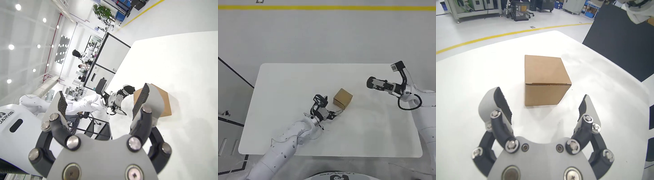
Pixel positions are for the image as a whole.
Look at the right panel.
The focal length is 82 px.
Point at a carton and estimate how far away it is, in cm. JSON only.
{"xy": [545, 80], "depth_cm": 14.0}
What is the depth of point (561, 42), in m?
0.420
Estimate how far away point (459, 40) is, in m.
1.331
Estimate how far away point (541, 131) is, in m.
0.169
